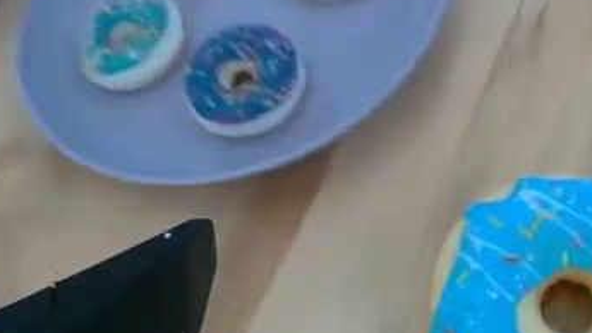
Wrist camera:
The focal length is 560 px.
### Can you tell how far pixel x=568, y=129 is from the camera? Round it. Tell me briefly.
It's 19 cm away.

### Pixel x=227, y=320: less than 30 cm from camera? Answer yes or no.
Yes.

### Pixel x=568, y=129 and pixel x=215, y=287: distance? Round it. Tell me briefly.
approx 14 cm

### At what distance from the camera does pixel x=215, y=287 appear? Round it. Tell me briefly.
It's 21 cm away.

